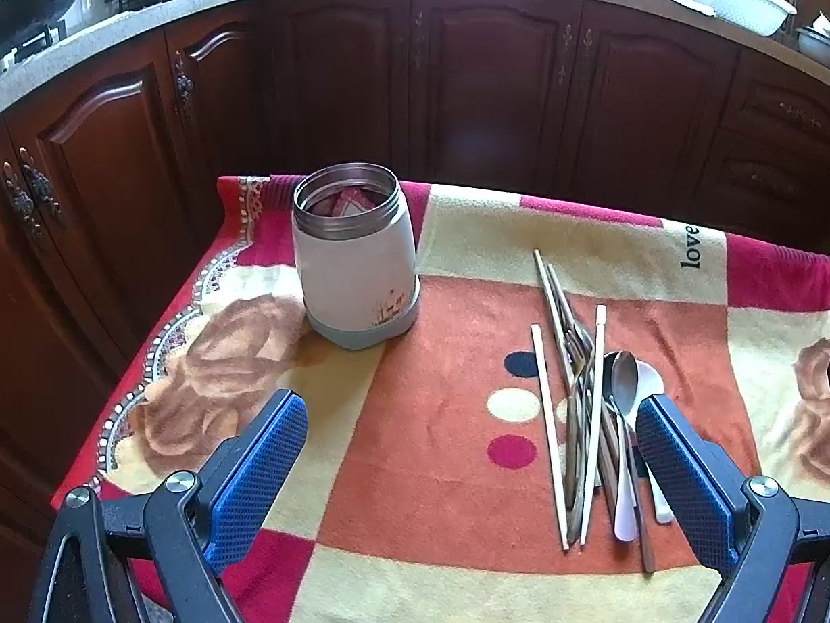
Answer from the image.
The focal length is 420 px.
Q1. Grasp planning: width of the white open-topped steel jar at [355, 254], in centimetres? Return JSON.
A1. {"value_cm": 9.4}

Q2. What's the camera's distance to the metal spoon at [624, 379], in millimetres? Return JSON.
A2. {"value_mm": 320}

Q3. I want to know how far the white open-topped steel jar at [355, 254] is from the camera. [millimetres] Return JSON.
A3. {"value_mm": 284}

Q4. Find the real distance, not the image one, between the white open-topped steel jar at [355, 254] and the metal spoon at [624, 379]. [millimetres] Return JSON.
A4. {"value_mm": 231}

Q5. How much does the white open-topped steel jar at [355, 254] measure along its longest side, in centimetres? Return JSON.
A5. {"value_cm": 15.2}

